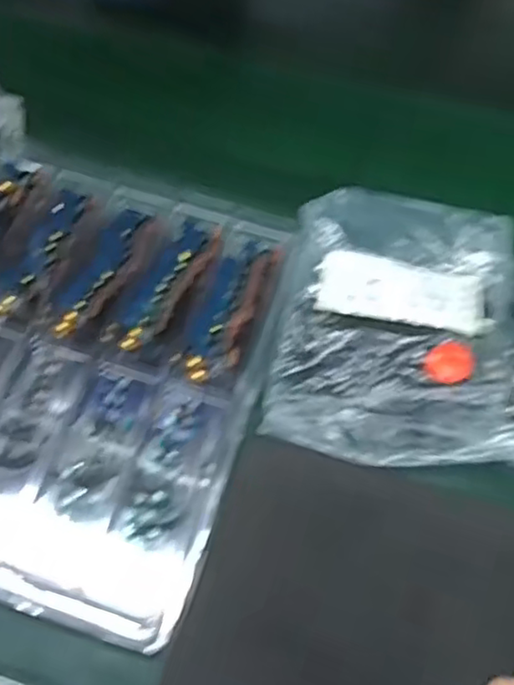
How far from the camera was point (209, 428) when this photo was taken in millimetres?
361

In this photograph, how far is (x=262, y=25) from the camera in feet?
3.296

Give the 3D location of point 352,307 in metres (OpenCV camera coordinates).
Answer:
(0.057, -0.020, 0.408)

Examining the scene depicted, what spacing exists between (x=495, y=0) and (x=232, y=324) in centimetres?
91.0

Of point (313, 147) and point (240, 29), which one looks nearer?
point (240, 29)

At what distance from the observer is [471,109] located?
3.734ft

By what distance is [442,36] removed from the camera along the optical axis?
1086mm

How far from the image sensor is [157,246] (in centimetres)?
42.5

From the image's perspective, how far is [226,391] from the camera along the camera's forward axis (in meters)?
0.374

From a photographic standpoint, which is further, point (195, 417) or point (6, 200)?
point (6, 200)

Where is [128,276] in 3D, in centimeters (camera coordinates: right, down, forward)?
(-8.2, -4.0, 41.1)

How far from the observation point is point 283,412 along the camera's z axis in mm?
379

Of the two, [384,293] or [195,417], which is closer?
[195,417]

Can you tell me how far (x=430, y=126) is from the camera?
1.146 meters

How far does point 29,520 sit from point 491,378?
28.1cm

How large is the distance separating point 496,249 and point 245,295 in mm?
170

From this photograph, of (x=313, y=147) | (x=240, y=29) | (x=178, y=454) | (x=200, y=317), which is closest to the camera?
(x=178, y=454)

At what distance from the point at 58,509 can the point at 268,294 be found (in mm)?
181

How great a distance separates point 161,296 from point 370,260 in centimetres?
13.1

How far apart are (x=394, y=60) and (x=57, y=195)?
82.2 cm

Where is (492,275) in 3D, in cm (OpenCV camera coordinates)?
(14.6, -4.0, 42.3)

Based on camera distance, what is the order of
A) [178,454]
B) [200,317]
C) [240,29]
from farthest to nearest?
1. [240,29]
2. [200,317]
3. [178,454]

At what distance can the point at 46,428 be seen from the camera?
0.345 metres
